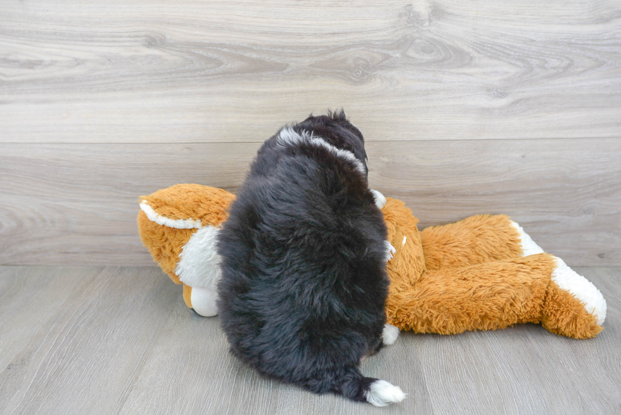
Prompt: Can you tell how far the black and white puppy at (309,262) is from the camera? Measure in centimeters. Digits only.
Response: 52.8

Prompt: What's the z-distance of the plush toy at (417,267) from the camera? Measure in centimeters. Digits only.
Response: 66.7

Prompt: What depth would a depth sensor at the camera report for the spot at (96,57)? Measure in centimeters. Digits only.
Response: 72.4

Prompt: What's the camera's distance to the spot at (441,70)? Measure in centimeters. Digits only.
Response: 71.3

